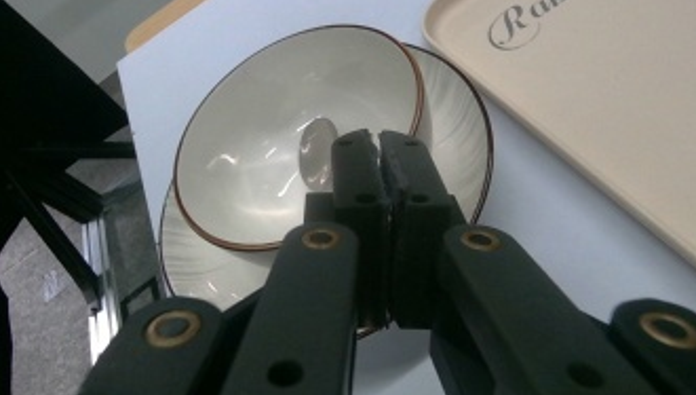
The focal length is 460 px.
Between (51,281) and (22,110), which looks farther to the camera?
(51,281)

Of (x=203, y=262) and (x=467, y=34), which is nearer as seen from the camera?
(x=203, y=262)

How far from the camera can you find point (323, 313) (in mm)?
62

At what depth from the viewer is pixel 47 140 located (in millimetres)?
1258

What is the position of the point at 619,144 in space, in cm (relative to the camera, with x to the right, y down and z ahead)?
(12.3, -2.4, 20.7)

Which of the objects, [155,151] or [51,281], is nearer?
[155,151]

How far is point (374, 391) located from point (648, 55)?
0.207m

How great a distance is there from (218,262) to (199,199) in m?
0.042

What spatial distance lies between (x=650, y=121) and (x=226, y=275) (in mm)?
211

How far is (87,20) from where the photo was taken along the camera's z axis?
162.0 cm

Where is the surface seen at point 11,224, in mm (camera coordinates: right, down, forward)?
(-911, 74, 1225)

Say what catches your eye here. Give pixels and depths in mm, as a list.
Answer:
- plate (450, 113): 230 mm
- bowl (245, 159): 225 mm

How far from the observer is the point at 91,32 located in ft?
5.427

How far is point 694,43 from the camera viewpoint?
0.219 metres

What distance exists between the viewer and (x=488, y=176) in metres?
0.187

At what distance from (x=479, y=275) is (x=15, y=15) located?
137.8cm

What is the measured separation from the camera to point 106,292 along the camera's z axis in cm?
124.8

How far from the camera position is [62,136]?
128.8 cm
